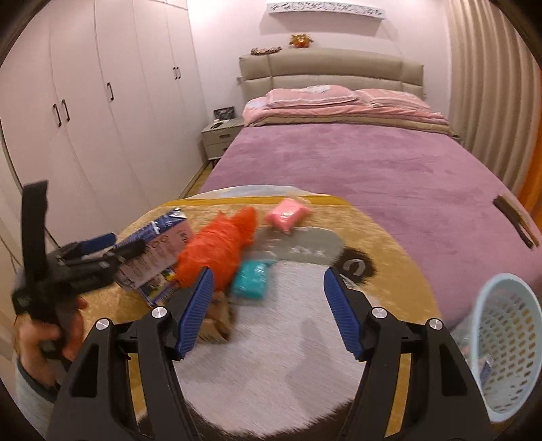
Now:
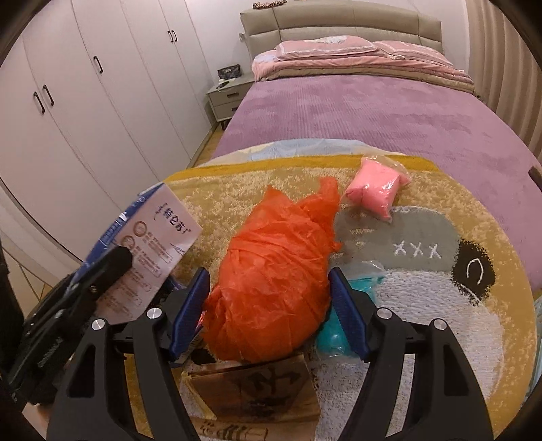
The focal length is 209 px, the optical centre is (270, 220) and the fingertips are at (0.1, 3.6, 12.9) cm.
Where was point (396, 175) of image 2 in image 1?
[299, 207]
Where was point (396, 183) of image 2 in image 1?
[299, 212]
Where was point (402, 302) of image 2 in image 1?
[289, 278]
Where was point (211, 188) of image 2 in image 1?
[192, 212]
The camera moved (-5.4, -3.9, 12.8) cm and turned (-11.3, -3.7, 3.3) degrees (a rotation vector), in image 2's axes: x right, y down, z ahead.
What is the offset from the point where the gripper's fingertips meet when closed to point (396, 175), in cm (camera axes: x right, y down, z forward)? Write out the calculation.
Same point in image 1: (299, 207)
Lens distortion: too large to triangulate
Estimated depth ≈ 15.8 cm
Right of the camera ≈ 11.2 cm
Down from the camera ≈ -4.0 cm
From the fingertips = (right, down, depth) - fingertips = (11.2, -4.0, 15.8) - (0.1, 3.6, 12.9) = (11.1, -7.6, 2.9) cm
Between the fingers? no
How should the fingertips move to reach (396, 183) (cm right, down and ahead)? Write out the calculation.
Same point in image 1: (299, 212)
Lens distortion: too large to triangulate
Estimated depth ≈ 15.7 cm
Right of the camera ≈ 11.0 cm
Down from the camera ≈ -3.3 cm
From the fingertips = (right, down, depth) - fingertips = (11.0, -3.3, 15.7) - (0.1, 3.6, 12.9) = (10.9, -6.9, 2.8) cm
Between the fingers? no
